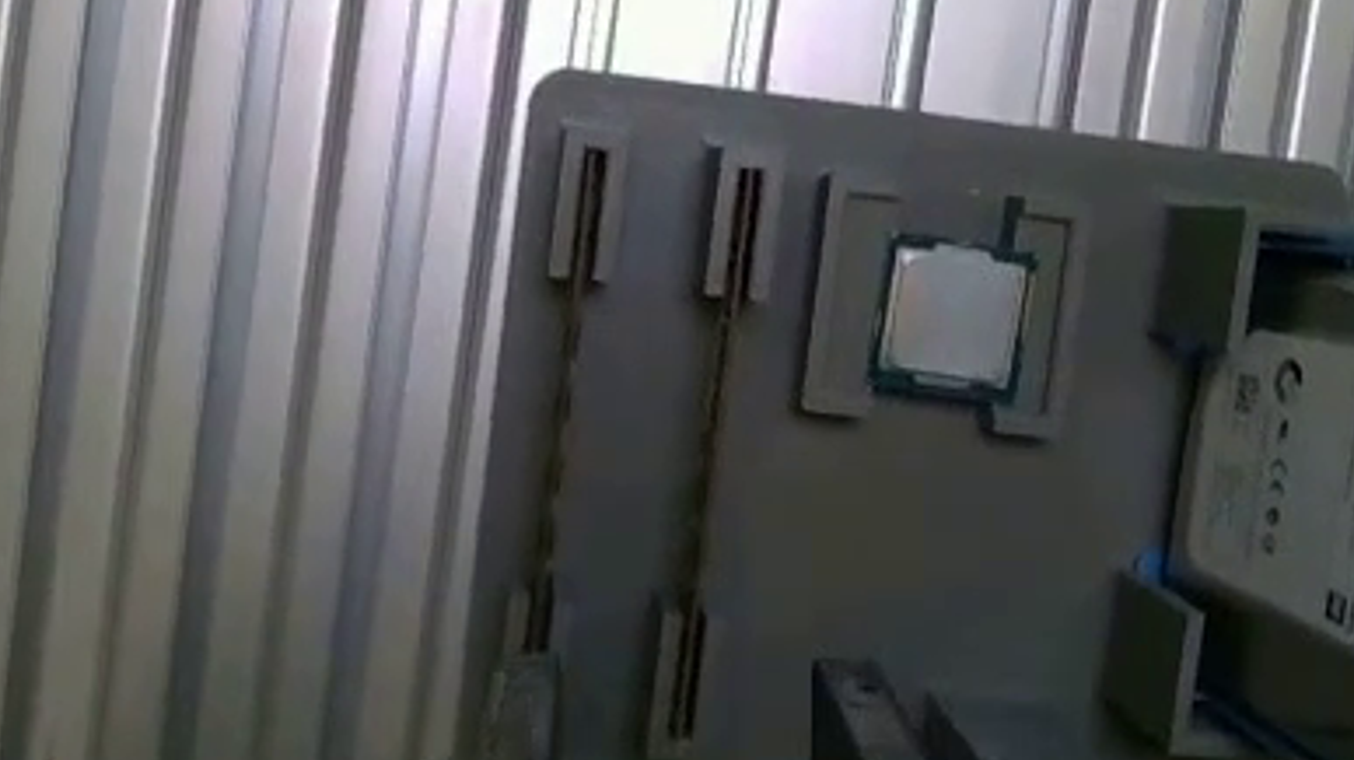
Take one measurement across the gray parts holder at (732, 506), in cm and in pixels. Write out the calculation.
Actual size ≈ 16.8 cm
Opposite edges: (492, 464), (1159, 543)
Size in the image = √((1159 − 492)² + (543 − 464)²) = 672 px
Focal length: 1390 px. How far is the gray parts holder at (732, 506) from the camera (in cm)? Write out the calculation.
Distance = focal length × actual size ÷ size in the image = 1390 × 16.8 ÷ 672 = 34.8 cm
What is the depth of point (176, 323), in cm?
33.9
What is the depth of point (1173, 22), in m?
0.345
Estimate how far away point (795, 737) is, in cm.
34.3
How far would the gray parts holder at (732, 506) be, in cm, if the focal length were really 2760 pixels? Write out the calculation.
Distance = focal length × actual size ÷ size in the image = 2760 × 16.8 ÷ 672 = 69.0 cm
